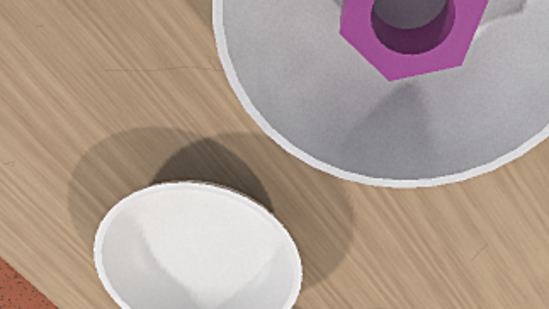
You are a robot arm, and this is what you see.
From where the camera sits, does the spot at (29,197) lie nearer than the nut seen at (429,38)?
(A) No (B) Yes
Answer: (A)
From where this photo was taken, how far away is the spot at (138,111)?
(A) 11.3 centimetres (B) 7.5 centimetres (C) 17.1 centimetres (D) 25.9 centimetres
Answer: (D)
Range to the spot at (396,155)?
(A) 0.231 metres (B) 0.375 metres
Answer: (A)
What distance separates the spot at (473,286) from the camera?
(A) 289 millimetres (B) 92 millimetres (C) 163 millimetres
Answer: (A)
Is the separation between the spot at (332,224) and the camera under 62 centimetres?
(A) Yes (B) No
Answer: (A)
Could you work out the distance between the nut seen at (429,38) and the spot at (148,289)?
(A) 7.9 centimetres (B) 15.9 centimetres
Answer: (B)
